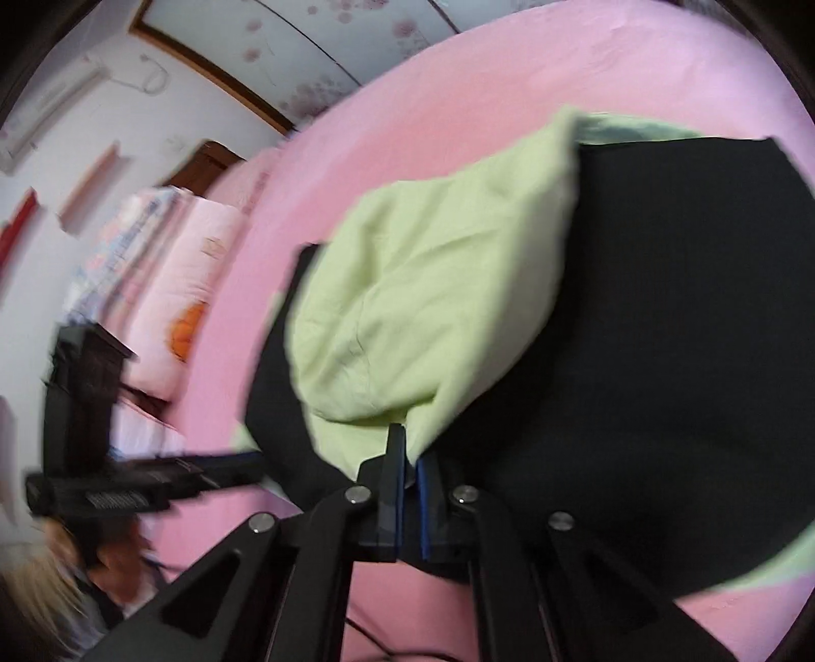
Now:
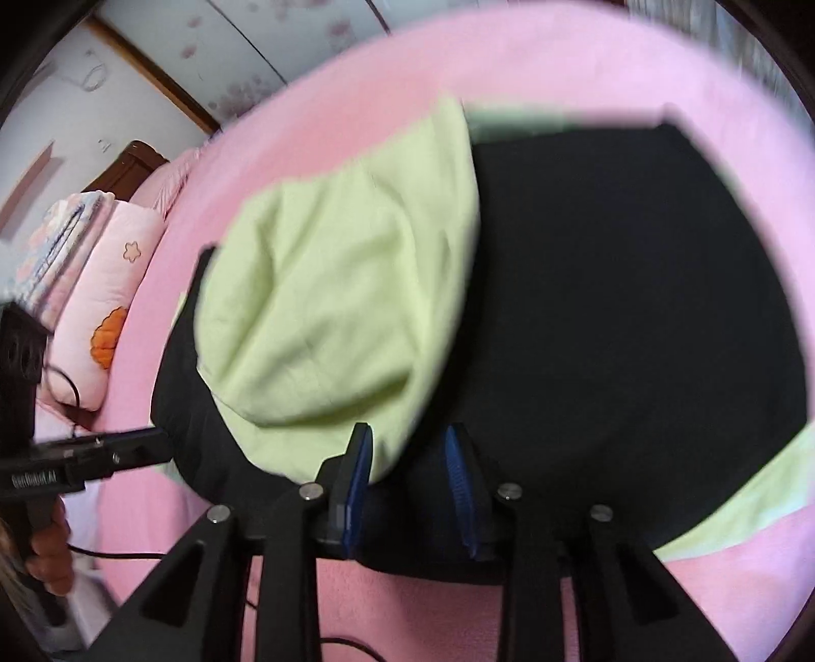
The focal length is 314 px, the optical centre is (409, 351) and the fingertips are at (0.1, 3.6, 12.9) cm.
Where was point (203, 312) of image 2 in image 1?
[300, 312]
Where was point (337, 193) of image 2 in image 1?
[452, 193]
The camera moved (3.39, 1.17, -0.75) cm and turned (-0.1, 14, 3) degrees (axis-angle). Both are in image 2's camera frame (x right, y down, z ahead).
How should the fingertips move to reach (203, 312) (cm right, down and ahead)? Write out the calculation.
Match in image 1: (300, 312)
Lens distortion: too large to triangulate
Depth by eye ≈ 18.6 cm
Right of the camera ≈ -14.6 cm
Down from the camera ≈ -2.8 cm
Offset = (right, down, depth) - fingertips = (-14.6, -2.8, 18.6) - (0.1, 3.6, 12.9) = (-14.7, -6.4, 5.7) cm
Would closing now pinch that exact spot? no
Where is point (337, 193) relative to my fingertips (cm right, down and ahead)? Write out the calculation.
Match in image 1: (452, 193)
Lens distortion: too large to triangulate
Depth by eye ≈ 20.2 cm
Right of the camera ≈ -5.2 cm
Down from the camera ≈ -11.4 cm
Offset = (right, down, depth) - fingertips = (-5.2, -11.4, 20.2) - (0.1, 3.6, 12.9) = (-5.3, -15.0, 7.3) cm
Would closing now pinch that exact spot? no
